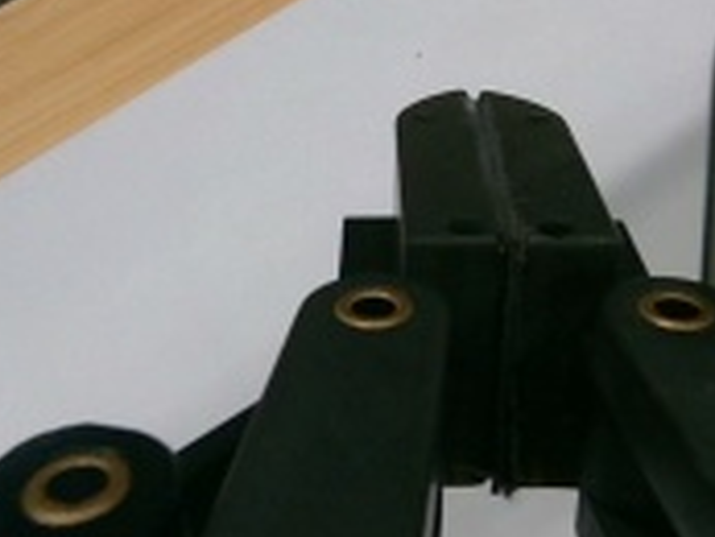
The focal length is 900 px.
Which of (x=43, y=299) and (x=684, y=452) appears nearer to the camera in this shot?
(x=684, y=452)

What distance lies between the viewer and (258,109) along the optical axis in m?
0.267

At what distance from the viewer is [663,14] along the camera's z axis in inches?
10.12

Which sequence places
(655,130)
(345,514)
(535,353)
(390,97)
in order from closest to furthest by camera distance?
(345,514)
(535,353)
(655,130)
(390,97)

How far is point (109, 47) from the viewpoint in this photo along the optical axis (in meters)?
0.319

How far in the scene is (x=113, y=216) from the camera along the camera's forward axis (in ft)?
0.842

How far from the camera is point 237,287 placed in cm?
23.8

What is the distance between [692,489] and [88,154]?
0.237m

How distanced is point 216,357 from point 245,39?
0.108 meters

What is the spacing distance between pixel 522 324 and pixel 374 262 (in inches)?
0.71

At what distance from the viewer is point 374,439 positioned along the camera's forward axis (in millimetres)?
64

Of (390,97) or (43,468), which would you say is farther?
(390,97)

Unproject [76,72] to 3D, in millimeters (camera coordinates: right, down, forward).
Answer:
(-98, -69, 315)

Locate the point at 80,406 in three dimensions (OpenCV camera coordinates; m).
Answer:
(-0.068, 0.034, 0.229)

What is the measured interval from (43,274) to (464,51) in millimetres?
135

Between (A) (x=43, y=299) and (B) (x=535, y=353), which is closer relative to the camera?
(B) (x=535, y=353)

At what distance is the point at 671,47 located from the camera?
0.250 m

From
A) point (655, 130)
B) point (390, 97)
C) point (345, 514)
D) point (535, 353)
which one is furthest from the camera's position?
point (390, 97)

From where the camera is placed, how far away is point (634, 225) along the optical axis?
0.225 metres

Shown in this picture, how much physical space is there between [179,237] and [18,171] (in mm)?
60

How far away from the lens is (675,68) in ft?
0.810

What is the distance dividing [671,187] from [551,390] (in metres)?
0.157

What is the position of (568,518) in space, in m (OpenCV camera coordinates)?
(0.045, 0.053, 0.194)
